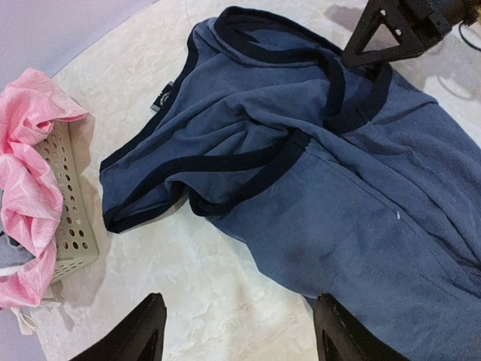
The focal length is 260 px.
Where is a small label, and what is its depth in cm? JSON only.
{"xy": [155, 107], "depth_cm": 28.1}
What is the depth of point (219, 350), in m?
0.212
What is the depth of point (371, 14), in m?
0.171
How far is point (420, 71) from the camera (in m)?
0.224
